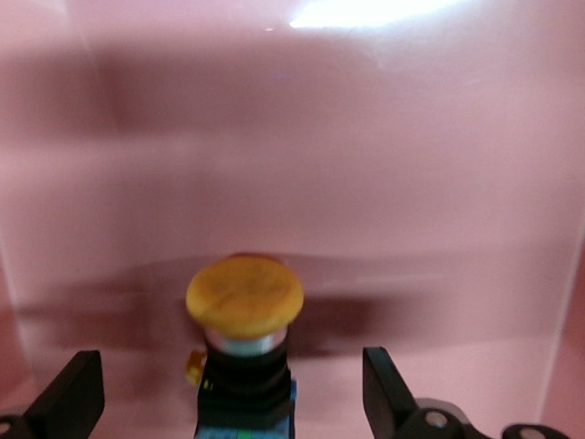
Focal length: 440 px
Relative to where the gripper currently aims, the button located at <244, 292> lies 0.4 cm to the right and 2.6 cm up.
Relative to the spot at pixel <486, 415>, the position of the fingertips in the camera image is higher.
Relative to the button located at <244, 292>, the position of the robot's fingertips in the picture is lower.
